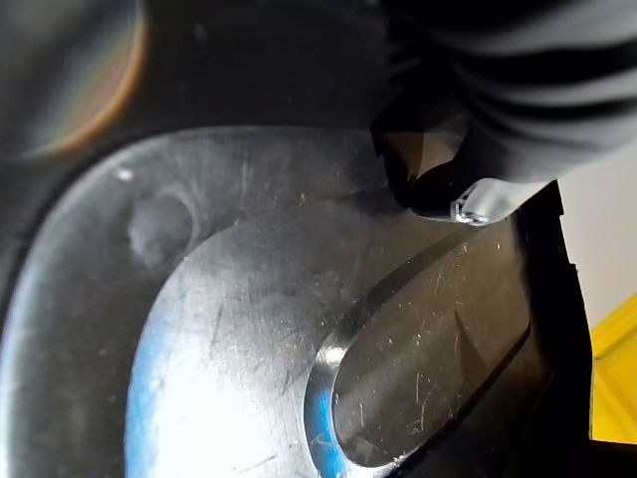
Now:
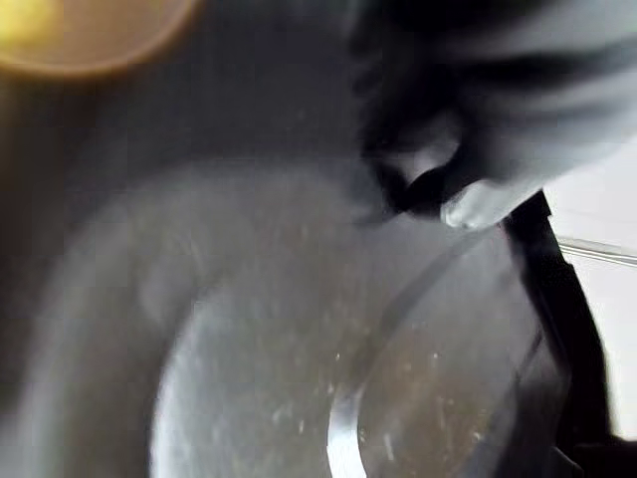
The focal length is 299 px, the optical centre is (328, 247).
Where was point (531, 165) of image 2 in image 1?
moved
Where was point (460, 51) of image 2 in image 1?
on the gripper
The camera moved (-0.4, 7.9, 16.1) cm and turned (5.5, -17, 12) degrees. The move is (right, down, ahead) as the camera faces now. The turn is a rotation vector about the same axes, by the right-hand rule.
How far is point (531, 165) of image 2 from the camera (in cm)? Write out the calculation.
In image 1: it moved, so can't triangulate
Depth by eye ≈ 6.6 cm
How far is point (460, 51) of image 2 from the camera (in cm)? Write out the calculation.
In image 1: it moves with the camera, so can't triangulate
Depth by eye ≈ 5.1 cm
